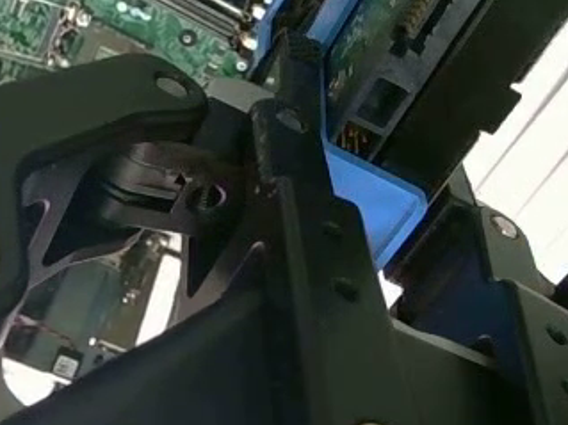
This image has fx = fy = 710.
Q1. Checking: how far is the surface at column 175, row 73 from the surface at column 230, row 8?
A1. roughly 0.330 m

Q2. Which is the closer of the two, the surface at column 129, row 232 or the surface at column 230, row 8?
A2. I'd say the surface at column 129, row 232.

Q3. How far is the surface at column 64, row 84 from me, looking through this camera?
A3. I'd estimate 0.100 m.

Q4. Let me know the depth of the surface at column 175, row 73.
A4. Approximately 0.116 m.

